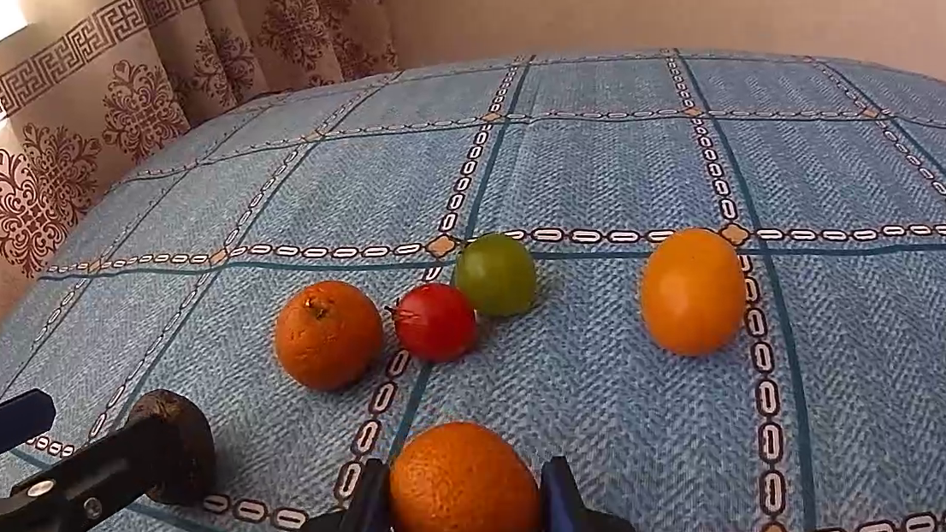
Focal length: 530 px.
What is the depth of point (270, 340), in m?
0.210
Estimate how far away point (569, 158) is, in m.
0.255
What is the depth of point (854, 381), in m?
0.138
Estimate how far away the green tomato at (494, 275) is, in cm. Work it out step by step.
Physical span ≈ 2.9 cm
Edge pixels: (494, 233), (494, 316)
Apparent span = 316 − 233 = 83 px
Distance = focal length × physical span ÷ apparent span = 530 × 2.9 ÷ 83 = 18.5 cm
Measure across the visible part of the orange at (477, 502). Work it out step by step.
Physical span ≈ 3.2 cm
Edge pixels: (392, 508), (537, 499)
Apparent span = √((537 − 392)² + (508 − 499)²) = 145 px
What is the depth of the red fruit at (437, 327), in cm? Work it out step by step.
Physical span ≈ 2.7 cm
Edge pixels: (417, 286), (453, 358)
Apparent span = √((453 − 417)² + (358 − 286)²) = 80 px
Distance = focal length × physical span ÷ apparent span = 530 × 2.7 ÷ 80 = 17.9 cm
